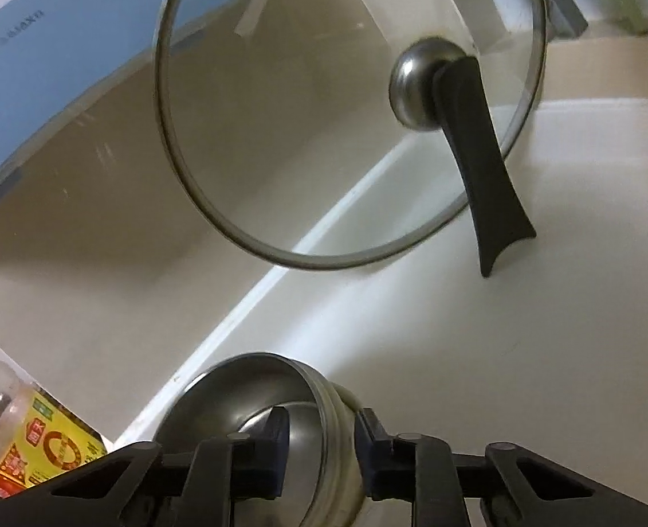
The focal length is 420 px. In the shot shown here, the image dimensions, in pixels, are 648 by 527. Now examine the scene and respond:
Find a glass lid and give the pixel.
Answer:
[321,120]

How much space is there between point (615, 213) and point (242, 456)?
0.333 m

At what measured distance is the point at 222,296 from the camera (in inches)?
13.86

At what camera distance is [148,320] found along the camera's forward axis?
31.4 cm

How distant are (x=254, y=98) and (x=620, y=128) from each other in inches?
13.01

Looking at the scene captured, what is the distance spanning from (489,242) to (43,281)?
33.0cm

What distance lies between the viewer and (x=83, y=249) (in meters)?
0.279

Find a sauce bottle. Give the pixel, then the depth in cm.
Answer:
(51,447), 29.7 cm

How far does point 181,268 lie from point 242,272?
0.054 m

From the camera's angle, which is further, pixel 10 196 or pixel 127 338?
pixel 127 338

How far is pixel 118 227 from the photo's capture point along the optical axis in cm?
29.4

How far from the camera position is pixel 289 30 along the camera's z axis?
1.201ft

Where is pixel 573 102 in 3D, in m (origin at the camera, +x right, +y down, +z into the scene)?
(0.233, -0.159, 0.337)

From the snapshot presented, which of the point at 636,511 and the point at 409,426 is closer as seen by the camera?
the point at 636,511

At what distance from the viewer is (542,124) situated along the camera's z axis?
37.0 centimetres

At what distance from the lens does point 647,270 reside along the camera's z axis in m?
0.234

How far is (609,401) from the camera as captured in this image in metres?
0.190

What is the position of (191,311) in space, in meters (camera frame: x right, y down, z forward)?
(-0.108, 0.037, 0.336)

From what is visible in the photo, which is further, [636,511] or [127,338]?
[127,338]
